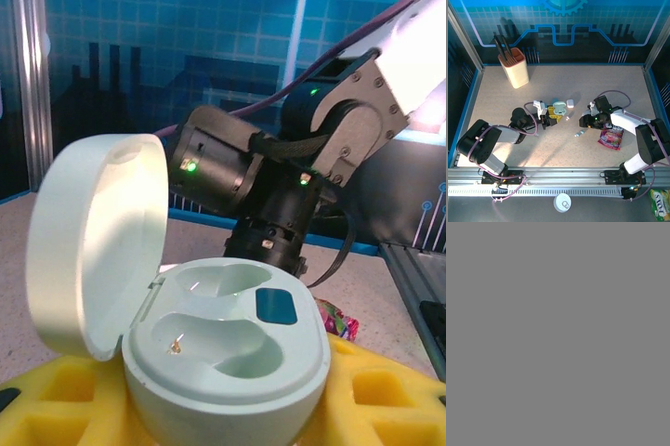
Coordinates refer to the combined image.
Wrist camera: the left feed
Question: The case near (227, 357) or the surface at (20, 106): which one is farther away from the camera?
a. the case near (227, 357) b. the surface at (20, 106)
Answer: b

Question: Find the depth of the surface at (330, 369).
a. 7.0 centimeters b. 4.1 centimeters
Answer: a

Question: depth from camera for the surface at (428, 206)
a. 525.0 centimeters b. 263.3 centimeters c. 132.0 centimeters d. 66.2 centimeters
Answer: d

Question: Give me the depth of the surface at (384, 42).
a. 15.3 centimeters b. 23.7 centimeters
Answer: b

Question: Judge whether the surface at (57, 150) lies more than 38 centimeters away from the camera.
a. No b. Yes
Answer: b

